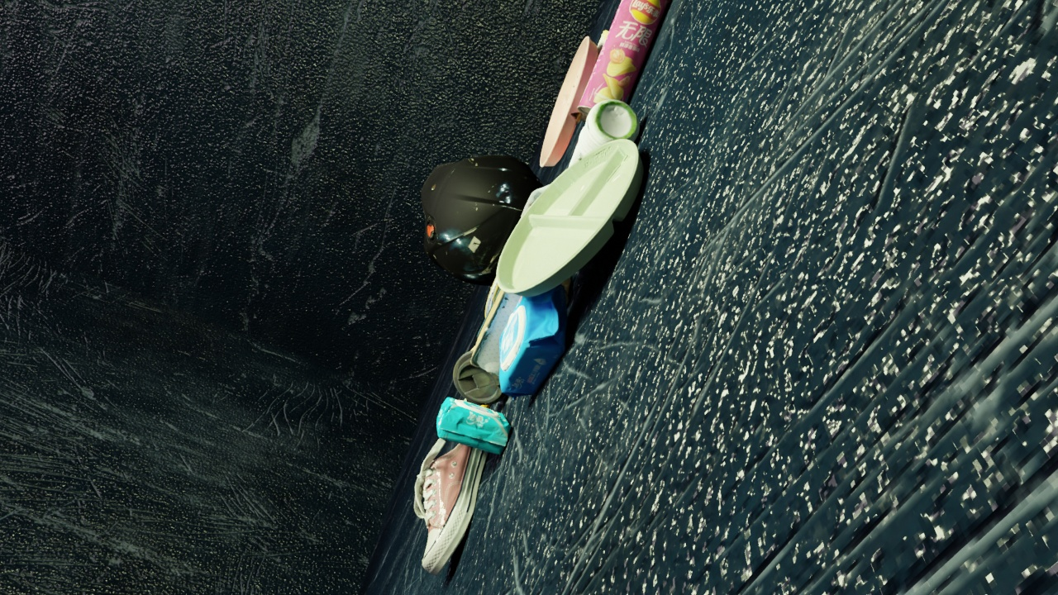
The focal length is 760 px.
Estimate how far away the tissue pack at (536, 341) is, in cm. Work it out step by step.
Edge pixels: (532, 296), (530, 395)
Real size ≈ 12.1 cm
Size in the image = √((532 − 530)² + (395 − 296)²) = 99 px
Distance = focal length × real size ÷ size in the image = 760 × 12.1 ÷ 99 = 92.9 cm
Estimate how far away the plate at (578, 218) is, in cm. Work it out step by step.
Edge pixels: (498, 285), (639, 153)
Real size ≈ 22.7 cm
Size in the image = √((639 − 498)² + (285 − 153)²) = 193 px
Distance = focal length × real size ÷ size in the image = 760 × 22.7 ÷ 193 = 89.4 cm
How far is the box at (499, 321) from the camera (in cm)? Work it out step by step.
Edge pixels: (569, 279), (482, 368)
Real size ≈ 16.7 cm
Size in the image = √((569 − 482)² + (368 − 279)²) = 124 px
Distance = focal length × real size ÷ size in the image = 760 × 16.7 ÷ 124 = 102.4 cm
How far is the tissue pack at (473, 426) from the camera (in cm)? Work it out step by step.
Edge pixels: (437, 415), (508, 436)
Real size ≈ 10.3 cm
Size in the image = √((508 − 437)² + (436 − 415)²) = 74 px
Distance = focal length × real size ÷ size in the image = 760 × 10.3 ÷ 74 = 105.8 cm
